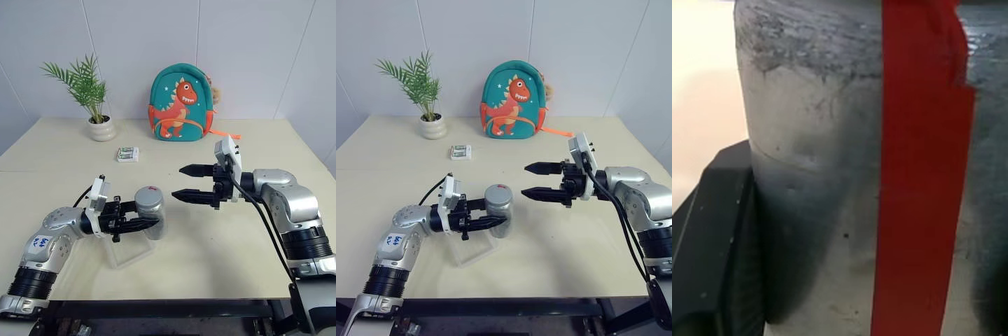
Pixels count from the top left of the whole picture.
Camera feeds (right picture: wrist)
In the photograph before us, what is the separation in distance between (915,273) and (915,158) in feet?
0.053

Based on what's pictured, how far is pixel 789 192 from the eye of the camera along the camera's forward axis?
6.9 centimetres

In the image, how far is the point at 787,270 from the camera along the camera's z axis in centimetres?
7.5

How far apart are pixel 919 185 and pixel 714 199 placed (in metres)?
0.029

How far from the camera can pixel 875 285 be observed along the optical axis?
70 millimetres

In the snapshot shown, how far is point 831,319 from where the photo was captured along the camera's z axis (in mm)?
75

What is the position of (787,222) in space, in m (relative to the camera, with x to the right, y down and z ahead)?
(-0.007, 0.007, 0.071)

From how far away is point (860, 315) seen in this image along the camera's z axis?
7.3 centimetres

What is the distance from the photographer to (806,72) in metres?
0.060

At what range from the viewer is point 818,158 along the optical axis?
6.4 cm

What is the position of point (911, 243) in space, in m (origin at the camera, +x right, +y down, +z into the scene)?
(0.009, 0.009, 0.066)

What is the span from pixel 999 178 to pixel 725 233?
0.113 ft

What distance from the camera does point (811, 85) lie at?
0.060 m
